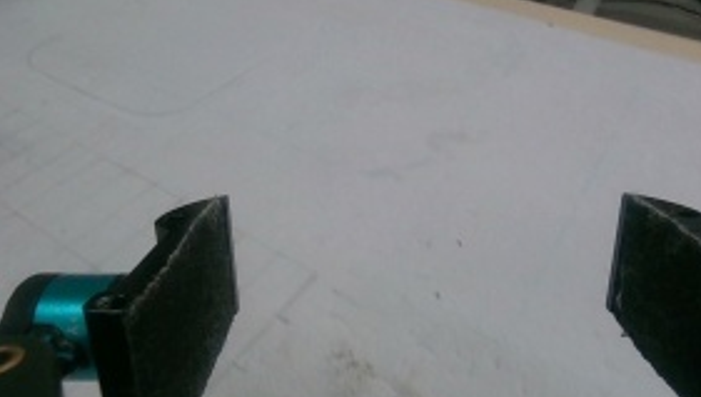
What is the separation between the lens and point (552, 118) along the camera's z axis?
0.291 metres

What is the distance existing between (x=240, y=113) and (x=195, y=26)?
0.119 m

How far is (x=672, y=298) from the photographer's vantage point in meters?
0.083

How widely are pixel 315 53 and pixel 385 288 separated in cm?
19.1

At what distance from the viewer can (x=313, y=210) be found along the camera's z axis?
245mm

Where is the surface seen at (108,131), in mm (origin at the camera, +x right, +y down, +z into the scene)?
(-130, -36, 295)

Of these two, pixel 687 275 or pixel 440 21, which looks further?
pixel 440 21

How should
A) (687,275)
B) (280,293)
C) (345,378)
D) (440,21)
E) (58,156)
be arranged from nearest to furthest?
(687,275), (345,378), (280,293), (58,156), (440,21)

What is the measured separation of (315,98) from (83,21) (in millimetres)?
205

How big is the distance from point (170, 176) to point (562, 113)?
209 millimetres

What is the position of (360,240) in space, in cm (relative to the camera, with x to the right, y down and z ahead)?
(0.4, 1.8, 23.1)

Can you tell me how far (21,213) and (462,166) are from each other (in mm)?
206

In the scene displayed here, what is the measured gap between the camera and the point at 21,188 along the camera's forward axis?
0.860 ft

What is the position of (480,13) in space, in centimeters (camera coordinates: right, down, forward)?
(9.3, -13.1, 38.5)

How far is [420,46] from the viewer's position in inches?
13.92

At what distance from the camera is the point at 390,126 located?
0.290m

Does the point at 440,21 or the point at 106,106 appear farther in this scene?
the point at 440,21

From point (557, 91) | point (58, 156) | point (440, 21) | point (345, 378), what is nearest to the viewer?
point (345, 378)

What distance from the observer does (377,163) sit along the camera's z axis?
10.54 inches

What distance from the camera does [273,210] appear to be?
0.805ft

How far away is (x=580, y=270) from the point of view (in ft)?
0.706

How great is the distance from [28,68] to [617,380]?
368 millimetres

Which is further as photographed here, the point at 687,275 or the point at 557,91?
the point at 557,91
